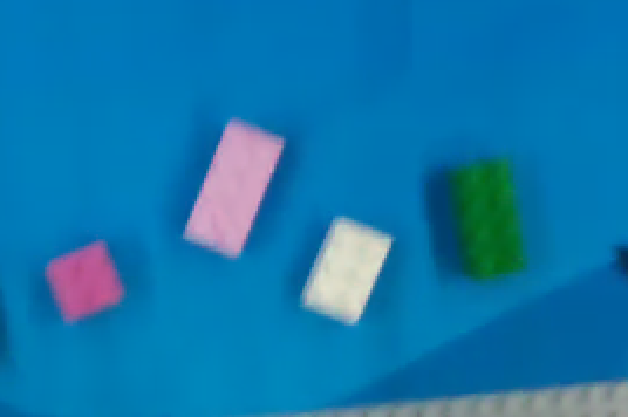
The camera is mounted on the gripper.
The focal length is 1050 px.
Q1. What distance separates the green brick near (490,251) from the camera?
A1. roughly 12 inches

